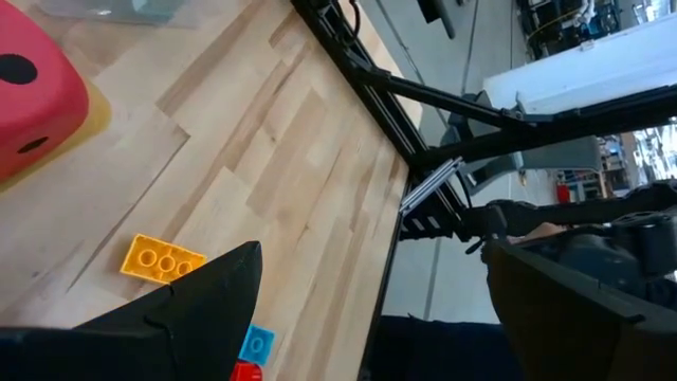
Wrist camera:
<question>If the red block at <43, 91> were pulled directly toward the small blue block at <255, 352>, would it move to the right or left in the image?</question>
<answer>Right</answer>
<question>A curtain is lowered over the photo from its top edge. Which of the small blue block at <255, 352> or the red block at <43, 91> gets covered first?</question>
<answer>The red block</answer>
<question>If someone wants to set a spoon beside the small blue block at <255, 352> on the side opposite the gripper, which side, right or left, in the camera's view should they use?</question>
<answer>Left</answer>
<question>When painting this scene from back to front, would the small blue block at <255, 352> be painted after the red block at <43, 91>?</question>
<answer>No</answer>
<question>After a left-right mirror of this image, would the red block at <43, 91> sit in the right or left half?</question>
<answer>Right</answer>
<question>Sorting the red block at <43, 91> and the small blue block at <255, 352> by pixel row counted from the top, smallest first, which ends up first in the list: the small blue block at <255, 352> or the red block at <43, 91>?</question>
<answer>The red block</answer>
